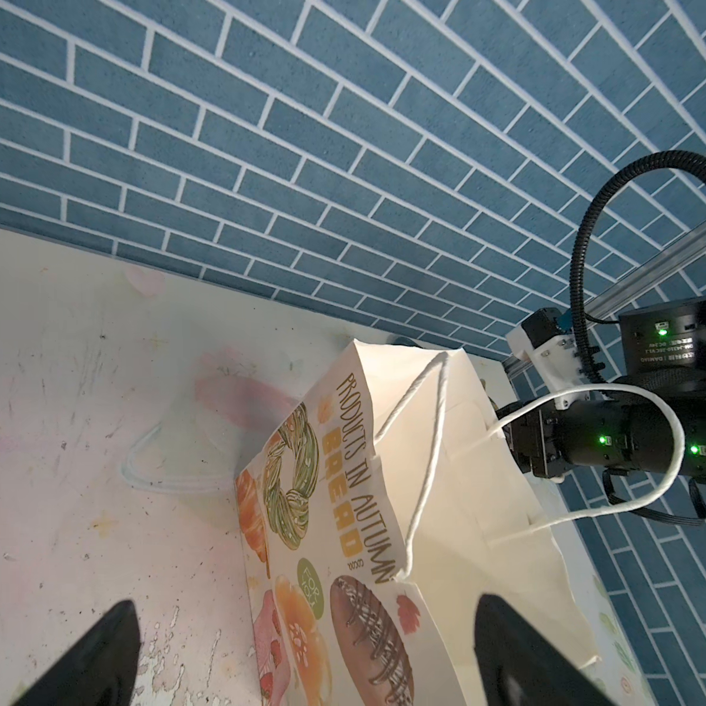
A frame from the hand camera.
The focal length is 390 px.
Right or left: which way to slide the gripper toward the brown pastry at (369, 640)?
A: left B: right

B

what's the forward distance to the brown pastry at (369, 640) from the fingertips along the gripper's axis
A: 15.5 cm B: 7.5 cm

B

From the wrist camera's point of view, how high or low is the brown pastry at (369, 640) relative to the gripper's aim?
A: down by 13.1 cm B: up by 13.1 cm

A

